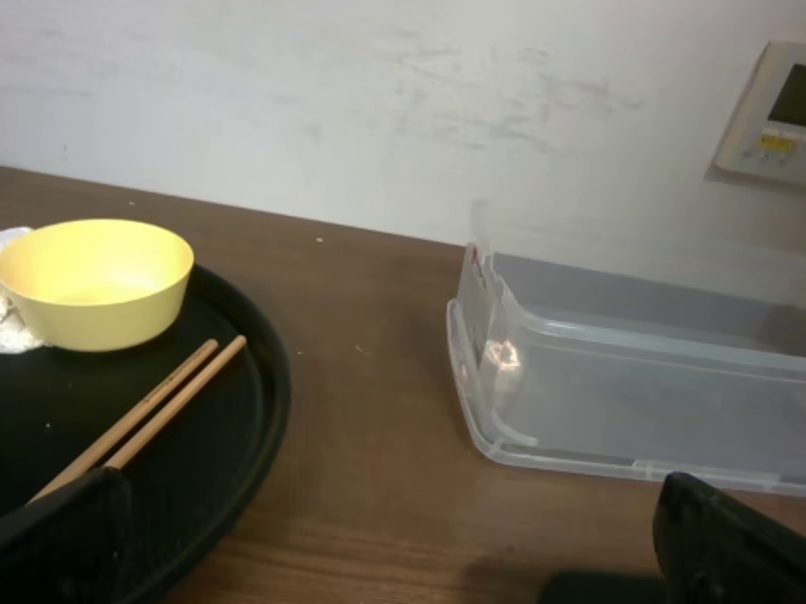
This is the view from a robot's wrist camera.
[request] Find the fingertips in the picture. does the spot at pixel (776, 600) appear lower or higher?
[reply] Lower.
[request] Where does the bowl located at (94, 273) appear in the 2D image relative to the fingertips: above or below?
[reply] Above.
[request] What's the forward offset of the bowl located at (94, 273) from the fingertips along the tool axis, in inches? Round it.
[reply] 12 inches.
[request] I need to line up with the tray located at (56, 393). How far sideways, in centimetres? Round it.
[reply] 20 centimetres left.
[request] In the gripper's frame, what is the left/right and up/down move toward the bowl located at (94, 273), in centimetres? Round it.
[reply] 22 centimetres left and 8 centimetres down.
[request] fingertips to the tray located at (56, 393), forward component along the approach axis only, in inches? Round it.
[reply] 8 inches.
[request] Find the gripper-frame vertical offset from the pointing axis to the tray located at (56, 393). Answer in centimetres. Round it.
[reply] 12 centimetres down.
